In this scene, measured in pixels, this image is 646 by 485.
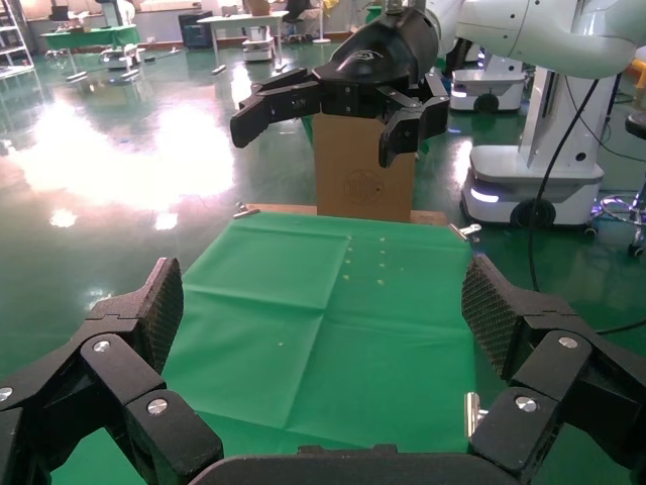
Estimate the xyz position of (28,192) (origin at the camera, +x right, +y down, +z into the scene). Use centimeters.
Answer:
(-188.7, -32.1, 268.1)

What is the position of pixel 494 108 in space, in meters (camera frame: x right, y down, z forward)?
(1.517, -1.193, 4.025)

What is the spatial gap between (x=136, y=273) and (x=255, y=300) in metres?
1.405

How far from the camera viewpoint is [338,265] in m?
0.973

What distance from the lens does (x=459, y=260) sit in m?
1.003

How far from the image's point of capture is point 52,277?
6.574 ft

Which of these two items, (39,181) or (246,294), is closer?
(246,294)

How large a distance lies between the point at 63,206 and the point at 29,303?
882 millimetres

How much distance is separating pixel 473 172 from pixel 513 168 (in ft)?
0.629

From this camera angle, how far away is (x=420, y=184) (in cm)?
282.9

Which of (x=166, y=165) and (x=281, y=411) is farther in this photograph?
(x=166, y=165)

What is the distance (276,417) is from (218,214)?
199.0cm

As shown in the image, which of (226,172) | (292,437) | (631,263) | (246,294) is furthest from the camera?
(226,172)

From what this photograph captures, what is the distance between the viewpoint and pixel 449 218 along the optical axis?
2459mm

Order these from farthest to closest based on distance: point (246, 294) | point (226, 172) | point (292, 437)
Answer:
point (226, 172) → point (246, 294) → point (292, 437)

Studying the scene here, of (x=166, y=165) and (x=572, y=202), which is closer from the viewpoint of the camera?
(x=572, y=202)

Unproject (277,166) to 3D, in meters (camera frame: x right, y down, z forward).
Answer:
(-0.329, -0.536, 3.092)

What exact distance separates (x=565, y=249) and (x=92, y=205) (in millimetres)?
2586

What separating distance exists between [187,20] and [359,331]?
5.809 meters

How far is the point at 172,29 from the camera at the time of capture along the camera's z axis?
5.582 metres

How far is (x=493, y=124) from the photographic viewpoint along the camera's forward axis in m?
3.844

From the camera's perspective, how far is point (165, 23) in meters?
5.540

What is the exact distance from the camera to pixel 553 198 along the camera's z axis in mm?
2232
